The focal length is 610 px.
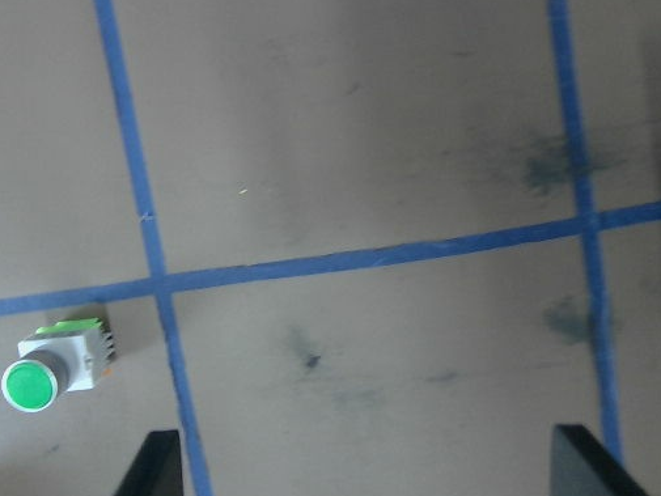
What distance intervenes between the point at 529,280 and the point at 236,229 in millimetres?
167

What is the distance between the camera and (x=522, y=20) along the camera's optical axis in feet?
1.04

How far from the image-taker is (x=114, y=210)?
34.1 cm

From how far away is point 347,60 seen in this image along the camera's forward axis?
32.4 cm

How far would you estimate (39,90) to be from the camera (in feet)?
1.08

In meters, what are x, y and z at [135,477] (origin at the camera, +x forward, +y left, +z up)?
(0.123, 0.039, -0.046)

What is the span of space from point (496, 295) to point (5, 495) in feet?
1.05

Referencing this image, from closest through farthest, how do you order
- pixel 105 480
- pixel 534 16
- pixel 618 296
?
pixel 534 16
pixel 618 296
pixel 105 480

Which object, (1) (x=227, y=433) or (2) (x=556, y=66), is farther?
(1) (x=227, y=433)

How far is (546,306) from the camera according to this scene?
344 millimetres

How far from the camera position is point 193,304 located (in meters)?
0.35

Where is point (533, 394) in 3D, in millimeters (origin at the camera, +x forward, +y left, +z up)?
(354, -116, -84)

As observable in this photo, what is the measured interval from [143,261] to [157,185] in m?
0.04

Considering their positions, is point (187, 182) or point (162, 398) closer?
point (187, 182)

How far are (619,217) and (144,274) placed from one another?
267 millimetres

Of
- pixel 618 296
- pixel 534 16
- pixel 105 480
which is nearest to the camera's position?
pixel 534 16

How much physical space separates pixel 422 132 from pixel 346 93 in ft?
0.15

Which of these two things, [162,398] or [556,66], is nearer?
[556,66]

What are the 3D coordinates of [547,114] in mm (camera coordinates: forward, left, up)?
(326, -117, 72)

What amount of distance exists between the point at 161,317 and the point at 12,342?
9.1 cm

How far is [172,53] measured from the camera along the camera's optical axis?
325 millimetres

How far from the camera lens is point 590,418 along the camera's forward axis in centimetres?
35.5

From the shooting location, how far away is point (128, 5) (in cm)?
32.1
